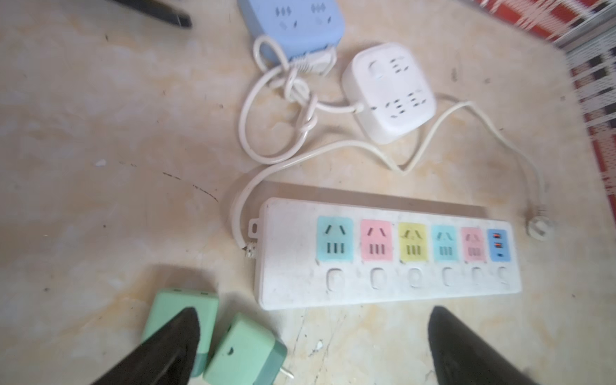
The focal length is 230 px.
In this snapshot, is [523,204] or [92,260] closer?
[92,260]

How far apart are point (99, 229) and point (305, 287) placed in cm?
15.5

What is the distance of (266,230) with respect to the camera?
18.3cm

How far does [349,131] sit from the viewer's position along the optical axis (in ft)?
0.867

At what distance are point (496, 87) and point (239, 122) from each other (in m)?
0.428

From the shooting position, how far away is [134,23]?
0.686 feet

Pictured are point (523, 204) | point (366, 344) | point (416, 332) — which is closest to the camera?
point (366, 344)

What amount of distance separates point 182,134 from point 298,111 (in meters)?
0.111

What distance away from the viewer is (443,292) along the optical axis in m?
0.229

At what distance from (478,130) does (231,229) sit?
0.368 meters

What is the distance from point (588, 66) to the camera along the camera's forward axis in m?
0.514

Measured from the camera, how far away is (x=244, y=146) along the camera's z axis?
0.217 m

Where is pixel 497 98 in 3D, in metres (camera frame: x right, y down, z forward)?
(0.315, -0.147, 0.380)

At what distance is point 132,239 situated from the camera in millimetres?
179

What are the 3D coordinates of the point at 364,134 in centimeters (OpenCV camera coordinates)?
(6.6, -6.2, 27.0)

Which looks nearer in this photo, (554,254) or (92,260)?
(92,260)

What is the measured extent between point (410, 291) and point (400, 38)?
310 millimetres

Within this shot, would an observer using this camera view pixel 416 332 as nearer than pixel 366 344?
No

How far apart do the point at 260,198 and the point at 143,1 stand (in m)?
0.181

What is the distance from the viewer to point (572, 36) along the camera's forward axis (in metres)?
0.515

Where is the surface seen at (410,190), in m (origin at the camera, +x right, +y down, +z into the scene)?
(0.123, -0.003, 0.279)

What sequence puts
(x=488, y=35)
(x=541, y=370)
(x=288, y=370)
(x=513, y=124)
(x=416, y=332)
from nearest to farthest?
(x=288, y=370), (x=416, y=332), (x=541, y=370), (x=513, y=124), (x=488, y=35)

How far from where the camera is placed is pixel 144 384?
0.069 meters
